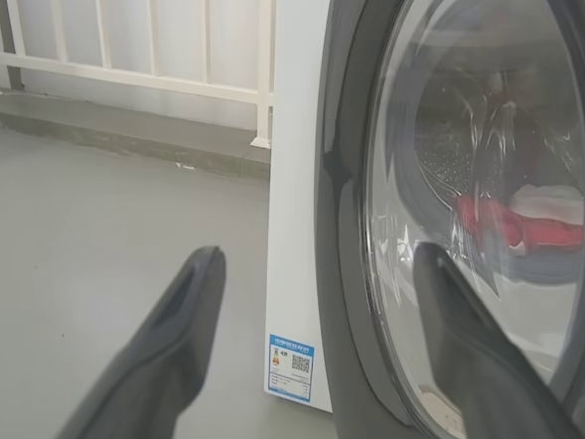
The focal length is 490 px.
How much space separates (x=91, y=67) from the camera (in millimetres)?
1289

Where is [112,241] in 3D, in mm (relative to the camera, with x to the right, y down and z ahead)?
(-374, 48, 1036)

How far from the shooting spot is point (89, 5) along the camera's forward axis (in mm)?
1217

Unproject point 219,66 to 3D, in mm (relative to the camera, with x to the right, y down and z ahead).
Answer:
(-182, -388, 1210)

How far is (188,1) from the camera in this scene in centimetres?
113.6

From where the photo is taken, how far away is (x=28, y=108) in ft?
4.57

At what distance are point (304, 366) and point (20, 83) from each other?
1266 millimetres

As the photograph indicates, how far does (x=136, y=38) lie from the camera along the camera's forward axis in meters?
1.23

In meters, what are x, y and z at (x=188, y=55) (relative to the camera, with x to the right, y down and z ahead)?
(-0.265, -0.418, 1.216)

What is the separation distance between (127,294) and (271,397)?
33.9cm

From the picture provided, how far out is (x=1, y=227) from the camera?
107.8 centimetres

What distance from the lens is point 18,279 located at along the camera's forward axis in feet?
3.06

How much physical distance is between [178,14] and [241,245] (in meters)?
0.60

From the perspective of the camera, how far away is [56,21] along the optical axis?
4.085 feet

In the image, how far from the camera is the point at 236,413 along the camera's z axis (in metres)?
0.72
